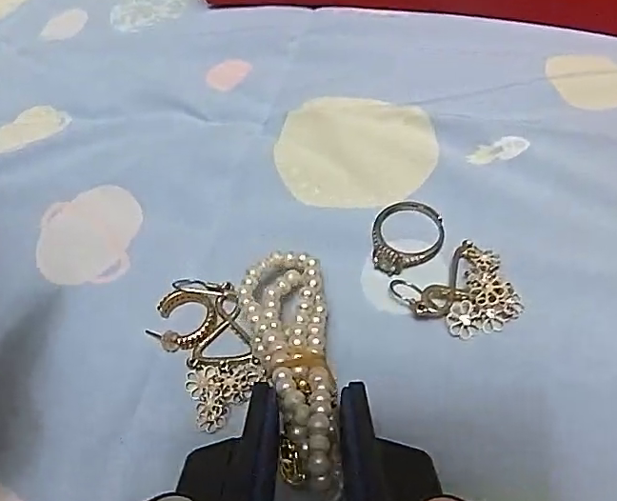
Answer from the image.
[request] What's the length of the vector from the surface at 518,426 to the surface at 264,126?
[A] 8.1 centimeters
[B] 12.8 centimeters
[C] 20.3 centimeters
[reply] B
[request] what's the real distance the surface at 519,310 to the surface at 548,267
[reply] 1.6 centimeters
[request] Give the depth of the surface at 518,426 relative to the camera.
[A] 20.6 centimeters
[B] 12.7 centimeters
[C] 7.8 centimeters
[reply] B
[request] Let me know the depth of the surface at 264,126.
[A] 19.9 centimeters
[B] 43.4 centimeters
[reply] A
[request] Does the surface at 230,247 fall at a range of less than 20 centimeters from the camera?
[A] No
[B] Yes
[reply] B
